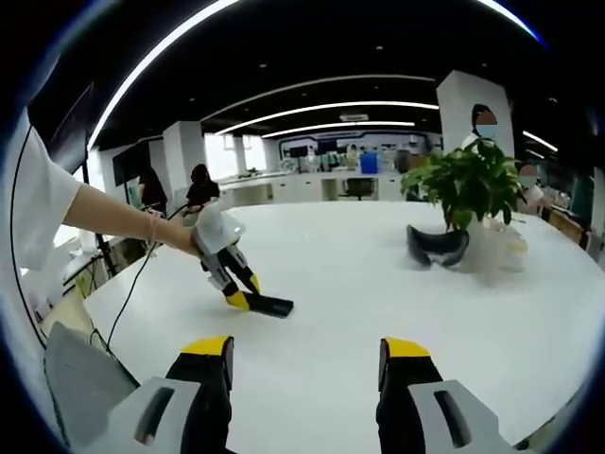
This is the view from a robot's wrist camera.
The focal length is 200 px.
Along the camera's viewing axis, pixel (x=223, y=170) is 431 centimetres out.
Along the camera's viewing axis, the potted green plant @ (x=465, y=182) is 32 centimetres out.
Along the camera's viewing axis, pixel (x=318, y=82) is 275 centimetres out.
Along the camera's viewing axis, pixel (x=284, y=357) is 26 centimetres out.
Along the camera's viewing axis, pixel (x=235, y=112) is 351 centimetres out.
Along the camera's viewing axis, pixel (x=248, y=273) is 38 centimetres out.
